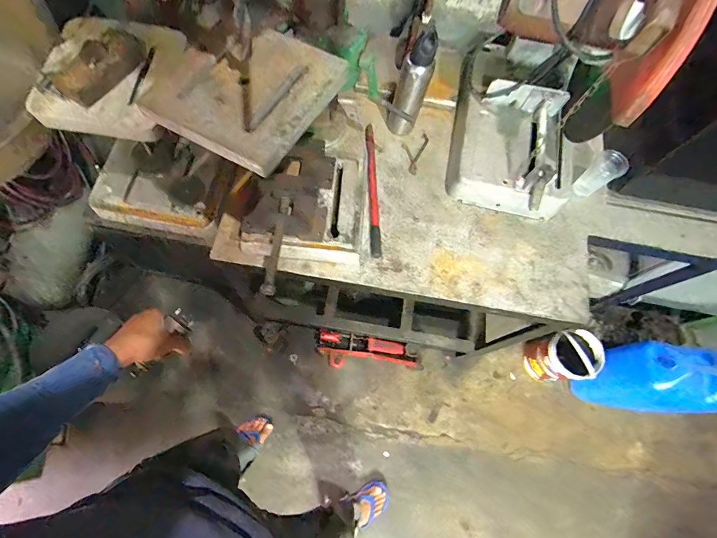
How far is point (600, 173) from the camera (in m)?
0.786
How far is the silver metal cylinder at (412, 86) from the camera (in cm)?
80.3
